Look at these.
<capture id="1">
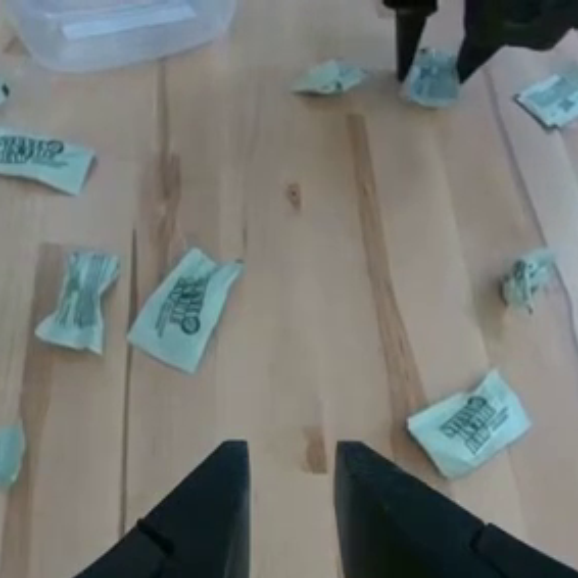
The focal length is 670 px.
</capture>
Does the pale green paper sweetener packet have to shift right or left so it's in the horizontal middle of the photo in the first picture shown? right
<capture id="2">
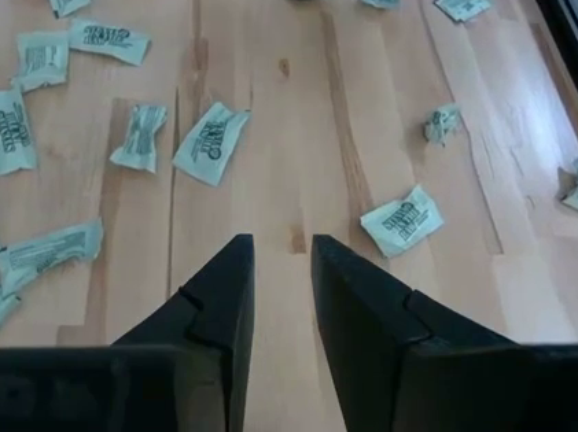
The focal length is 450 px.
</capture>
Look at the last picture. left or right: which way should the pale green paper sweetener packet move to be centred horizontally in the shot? left
